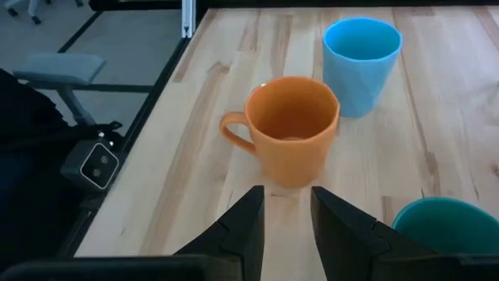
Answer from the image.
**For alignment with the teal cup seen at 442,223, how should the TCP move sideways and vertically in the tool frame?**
right: 0.115 m / down: 0.061 m

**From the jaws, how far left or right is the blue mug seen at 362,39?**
right: 0.107 m

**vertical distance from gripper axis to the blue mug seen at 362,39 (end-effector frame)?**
up: 0.068 m

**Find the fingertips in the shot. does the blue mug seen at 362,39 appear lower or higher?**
higher

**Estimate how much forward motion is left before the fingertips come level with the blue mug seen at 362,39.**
0.272 m

